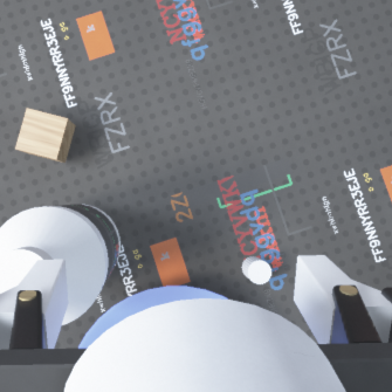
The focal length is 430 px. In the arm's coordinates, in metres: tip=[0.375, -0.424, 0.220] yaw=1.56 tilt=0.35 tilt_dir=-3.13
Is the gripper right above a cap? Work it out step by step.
Cap: pixel (256, 269)
Where the gripper would land: (166, 232)
Gap right in the image: about 0.066 m
Gap up in the image: about -0.026 m
Image right, in the arm's axes = (cos(yaw), sin(yaw)) = (cos(1.56), sin(1.56)) = (0.011, 1.000)
Image up, in the arm's axes = (-sin(yaw), cos(yaw)) = (-1.000, 0.011)
Move = gap right * image right + gap up * image up = 0.066 * (0.011, 1.000) + (-0.026) * (-1.000, 0.011) = (0.027, 0.066) m
New position = tip + move = (0.375, -0.424) + (0.027, 0.066) = (0.402, -0.358) m
Length of the move = sqrt(0.027^2 + 0.066^2) = 0.071 m
Lined up (within 0.02 m)? 0.071 >= 0.02, so no
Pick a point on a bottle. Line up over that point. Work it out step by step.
Bottle: pixel (56, 242)
Where the gripper would land: (166, 232)
Gap right in the image: about -0.059 m
Gap up in the image: about 0.005 m (measured parallel to the ground, though from here the point appears below the landing spot)
Image right, in the arm's axes = (cos(yaw), sin(yaw)) = (cos(1.56), sin(1.56)) = (0.011, 1.000)
Image up, in the arm's axes = (-sin(yaw), cos(yaw)) = (-1.000, 0.011)
Move = gap right * image right + gap up * image up = -0.059 * (0.011, 1.000) + 0.005 * (-1.000, 0.011) = (-0.006, -0.059) m
New position = tip + move = (0.375, -0.424) + (-0.006, -0.059) = (0.369, -0.483) m
Length of the move = sqrt((-0.006)^2 + (-0.059)^2) = 0.059 m
Already lined up (within 0.02 m)? 0.059 >= 0.02, so no
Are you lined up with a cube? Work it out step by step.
Cube: pixel (46, 135)
Where the gripper would land: (166, 232)
Gap right in the image: about -0.089 m
Gap up in the image: about 0.075 m
Image right, in the arm's axes = (cos(yaw), sin(yaw)) = (cos(1.56), sin(1.56)) = (0.011, 1.000)
Image up, in the arm's axes = (-sin(yaw), cos(yaw)) = (-1.000, 0.011)
Move = gap right * image right + gap up * image up = -0.089 * (0.011, 1.000) + 0.075 * (-1.000, 0.011) = (-0.076, -0.088) m
New position = tip + move = (0.375, -0.424) + (-0.076, -0.088) = (0.299, -0.512) m
Length of the move = sqrt((-0.076)^2 + (-0.088)^2) = 0.116 m
Lined up (within 0.02 m)? 0.116 >= 0.02, so no
